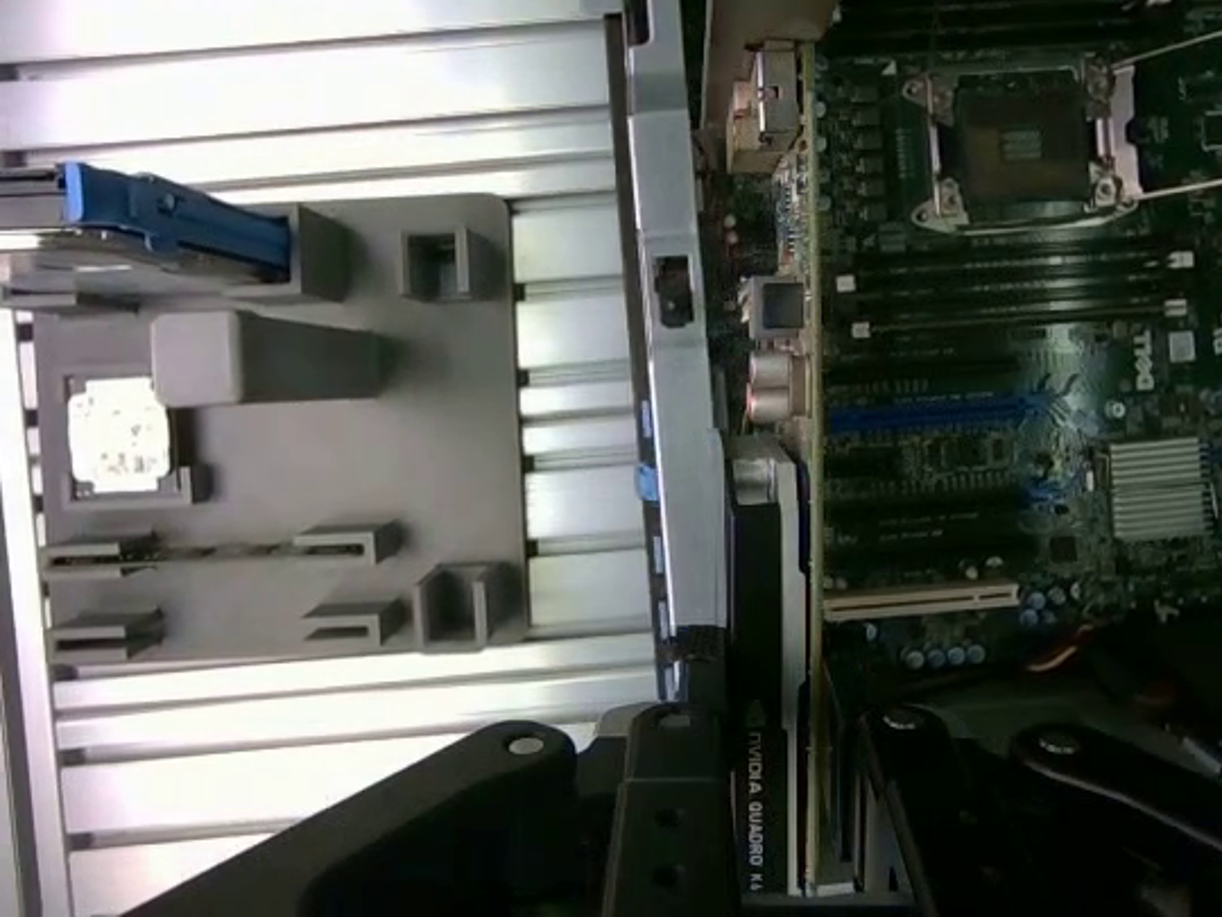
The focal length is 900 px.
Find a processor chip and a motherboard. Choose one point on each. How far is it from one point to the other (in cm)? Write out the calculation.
Processor chip: at (114, 438), depth ≈ 39.0 cm
Motherboard: at (1042, 284), depth ≈ 39.8 cm
Gap in the image plane ≈ 41.8 cm
Depth gap = 39.8 - 39.0 = 0.8 cm
Straight-line distance = √(gap in the image plane² + depth gap²) = √(41.8² + 0.8²) = 41.8 cm
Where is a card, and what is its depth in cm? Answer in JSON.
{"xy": [763, 603], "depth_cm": 14.4}
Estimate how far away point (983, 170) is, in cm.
39.6
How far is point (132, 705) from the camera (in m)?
0.415
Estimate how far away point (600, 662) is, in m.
0.418
